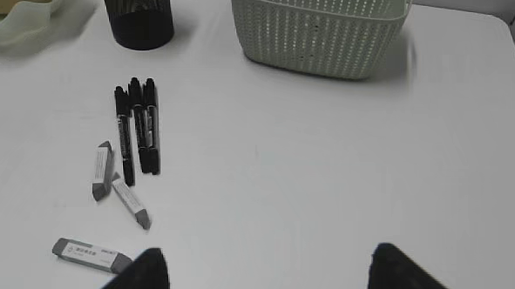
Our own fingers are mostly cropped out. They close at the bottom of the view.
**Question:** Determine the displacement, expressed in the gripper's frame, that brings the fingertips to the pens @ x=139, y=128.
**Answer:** Left by 13.0 cm, then down by 5.0 cm, then forward by 33.2 cm.

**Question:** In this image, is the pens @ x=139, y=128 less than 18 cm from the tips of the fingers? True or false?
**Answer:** False.

